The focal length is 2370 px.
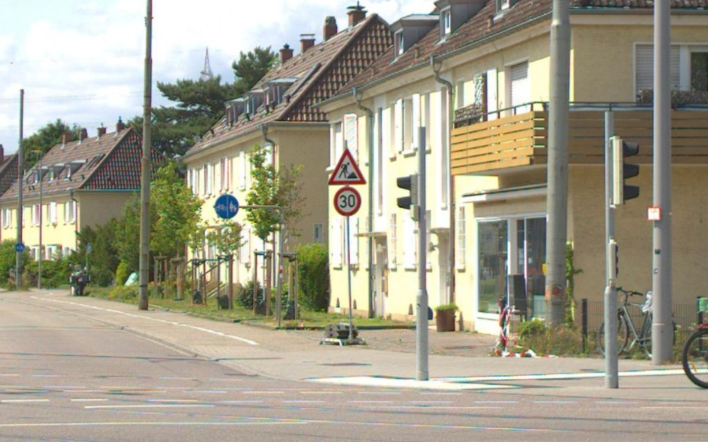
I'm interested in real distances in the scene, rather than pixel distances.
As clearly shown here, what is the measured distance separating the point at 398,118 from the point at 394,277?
4310 millimetres

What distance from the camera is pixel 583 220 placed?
40040mm

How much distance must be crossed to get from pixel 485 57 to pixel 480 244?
4.40 metres

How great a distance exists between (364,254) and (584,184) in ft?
99.3

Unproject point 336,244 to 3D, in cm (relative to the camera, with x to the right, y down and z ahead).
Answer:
(-54, 72, 7246)

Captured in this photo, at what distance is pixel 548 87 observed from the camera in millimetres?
49084

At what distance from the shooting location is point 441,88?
58.9 metres

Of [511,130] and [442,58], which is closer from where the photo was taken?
[511,130]

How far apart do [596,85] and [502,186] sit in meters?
7.75

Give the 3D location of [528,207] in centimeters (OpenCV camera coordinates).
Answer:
(369, -29, 5015)

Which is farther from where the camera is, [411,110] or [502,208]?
[411,110]

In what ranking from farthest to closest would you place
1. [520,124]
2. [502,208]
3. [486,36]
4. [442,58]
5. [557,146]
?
1. [442,58]
2. [486,36]
3. [502,208]
4. [520,124]
5. [557,146]

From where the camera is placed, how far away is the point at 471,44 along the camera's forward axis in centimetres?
5782

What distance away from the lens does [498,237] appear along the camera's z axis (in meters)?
52.8

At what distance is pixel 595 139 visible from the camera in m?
44.1

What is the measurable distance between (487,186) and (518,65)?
3.97m

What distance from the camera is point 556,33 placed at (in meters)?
47.3

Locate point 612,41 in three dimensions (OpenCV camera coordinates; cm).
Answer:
(491, -340, 4520)

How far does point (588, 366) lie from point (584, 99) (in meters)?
5.96

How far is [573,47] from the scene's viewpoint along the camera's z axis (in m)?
46.8

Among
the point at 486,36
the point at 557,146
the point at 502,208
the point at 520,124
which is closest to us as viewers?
the point at 557,146

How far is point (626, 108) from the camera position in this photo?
4419cm
